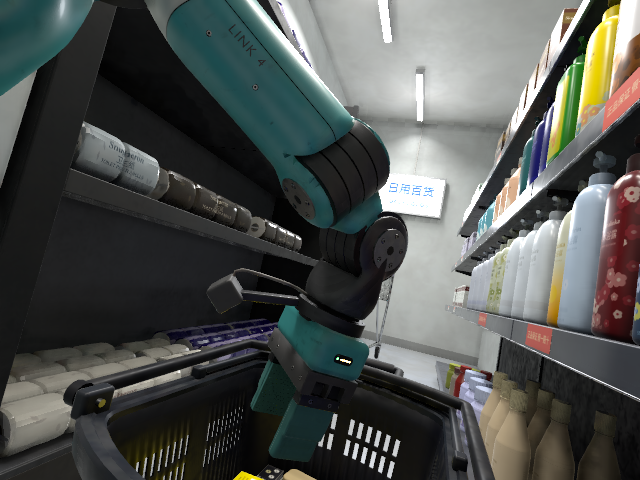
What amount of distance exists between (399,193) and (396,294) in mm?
1156

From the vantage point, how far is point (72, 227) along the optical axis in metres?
1.193

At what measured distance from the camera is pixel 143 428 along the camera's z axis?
0.419 meters

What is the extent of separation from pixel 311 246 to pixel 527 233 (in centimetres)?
175.6

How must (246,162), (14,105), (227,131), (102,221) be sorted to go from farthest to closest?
(246,162)
(227,131)
(102,221)
(14,105)

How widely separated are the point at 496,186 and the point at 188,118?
1348 mm

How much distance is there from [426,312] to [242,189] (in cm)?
257.7

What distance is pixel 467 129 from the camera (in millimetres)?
4022

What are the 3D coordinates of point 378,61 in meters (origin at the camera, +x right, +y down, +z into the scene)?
(0.536, -1.634, 3.210)

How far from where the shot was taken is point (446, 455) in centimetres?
44.1

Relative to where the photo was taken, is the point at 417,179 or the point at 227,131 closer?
the point at 227,131

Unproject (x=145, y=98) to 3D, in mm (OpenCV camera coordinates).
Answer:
(-654, -530, 1313)

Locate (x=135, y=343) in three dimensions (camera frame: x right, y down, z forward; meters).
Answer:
(-0.679, 0.381, 1.290)

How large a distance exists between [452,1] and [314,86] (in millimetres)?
2797

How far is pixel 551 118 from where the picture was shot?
2.443 feet

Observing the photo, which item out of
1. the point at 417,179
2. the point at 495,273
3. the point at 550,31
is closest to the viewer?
the point at 495,273

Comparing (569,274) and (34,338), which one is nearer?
(569,274)

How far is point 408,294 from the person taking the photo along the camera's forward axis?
3910 mm

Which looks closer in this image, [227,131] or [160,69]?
[160,69]

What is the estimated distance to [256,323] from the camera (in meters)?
2.221

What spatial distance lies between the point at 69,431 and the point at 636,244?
1.075 meters

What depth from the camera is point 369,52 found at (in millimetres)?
3113

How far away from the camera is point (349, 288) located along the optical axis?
1.001ft
